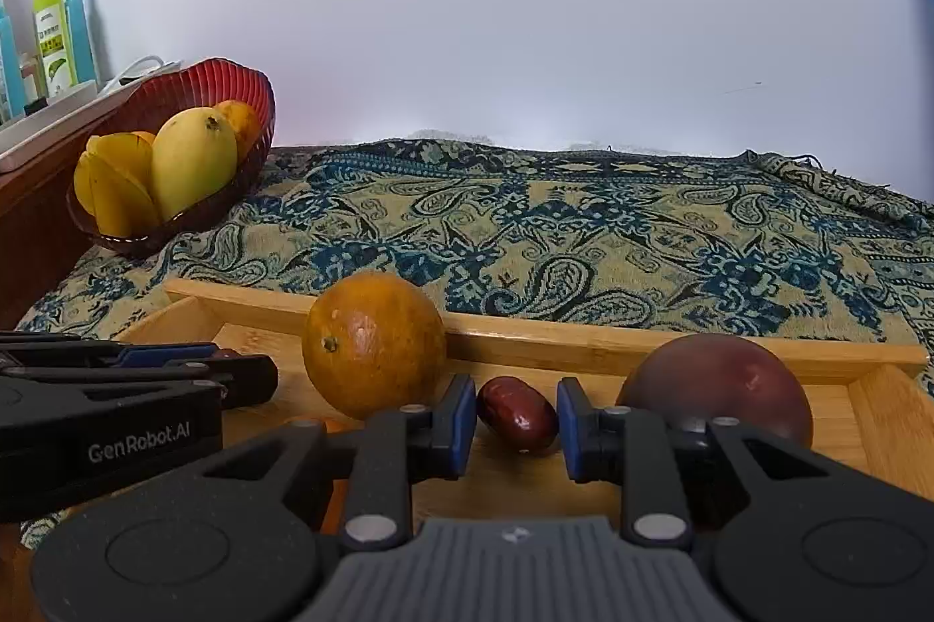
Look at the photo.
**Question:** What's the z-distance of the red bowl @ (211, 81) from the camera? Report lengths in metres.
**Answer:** Looks like 0.409 metres.

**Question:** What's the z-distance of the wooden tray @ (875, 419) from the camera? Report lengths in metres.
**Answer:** Looks like 0.156 metres.

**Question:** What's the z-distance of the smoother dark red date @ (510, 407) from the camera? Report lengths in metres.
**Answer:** Looks like 0.134 metres.

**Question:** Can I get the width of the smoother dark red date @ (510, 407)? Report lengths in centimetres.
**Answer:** About 1.7 centimetres, judging by the image.

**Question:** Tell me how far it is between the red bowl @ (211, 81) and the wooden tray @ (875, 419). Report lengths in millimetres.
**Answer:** About 581 millimetres.

